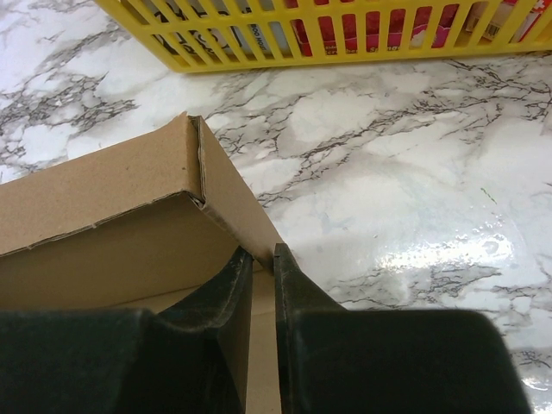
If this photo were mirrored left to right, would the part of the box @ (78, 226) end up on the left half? no
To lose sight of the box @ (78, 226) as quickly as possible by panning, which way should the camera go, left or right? right
